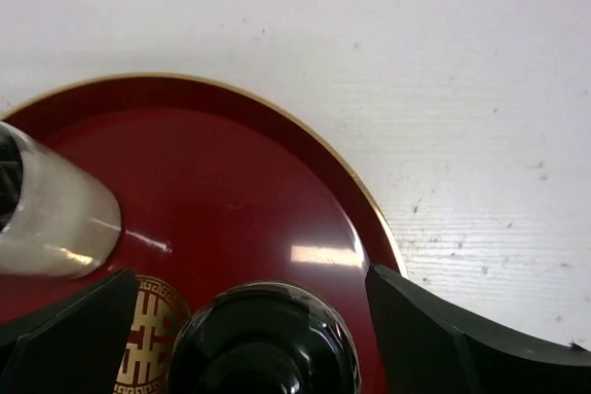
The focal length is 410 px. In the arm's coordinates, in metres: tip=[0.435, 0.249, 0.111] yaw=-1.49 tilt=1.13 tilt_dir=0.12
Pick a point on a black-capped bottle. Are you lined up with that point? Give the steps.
Black-capped bottle: at (262, 375)
Spot straight below the gripper: (269, 295)
Offset right in the image ≈ 0.010 m
Offset up in the image ≈ -0.028 m
Image right, in the arm's axes = (cos(yaw), sin(yaw)) = (cos(-1.49), sin(-1.49)) = (0.081, -0.997)
Image up, in the arm's axes = (-sin(yaw), cos(yaw)) = (0.997, 0.081)
Move = offset right × image right + offset up × image up = 0.010 × (0.081, -0.997) + (-0.028) × (0.997, 0.081) = (-0.027, -0.012) m
Goal = tip + move = (0.435, 0.249) + (-0.027, -0.012) = (0.408, 0.237) m
Length of the move = √((-0.027)² + (-0.012)²) = 0.030 m
Lined up (within 0.02 m)? 0.030 ≥ 0.02, so no
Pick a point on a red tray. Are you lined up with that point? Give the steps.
Red tray: at (242, 180)
Spot straight below the gripper: (269, 295)
Offset right in the image ≈ -0.015 m
Offset up in the image ≈ 0.067 m
Image right, in the arm's axes = (cos(yaw), sin(yaw)) = (cos(-1.49), sin(-1.49)) = (0.081, -0.997)
Image up, in the arm's axes = (-sin(yaw), cos(yaw)) = (0.997, 0.081)
Move = offset right × image right + offset up × image up = -0.015 × (0.081, -0.997) + 0.067 × (0.997, 0.081) = (0.066, 0.020) m
Goal = tip + move = (0.435, 0.249) + (0.066, 0.020) = (0.501, 0.269) m
Length of the move = √(0.066² + 0.020²) = 0.069 m
Lined up (within 0.02 m)? 0.069 ≥ 0.02, so no
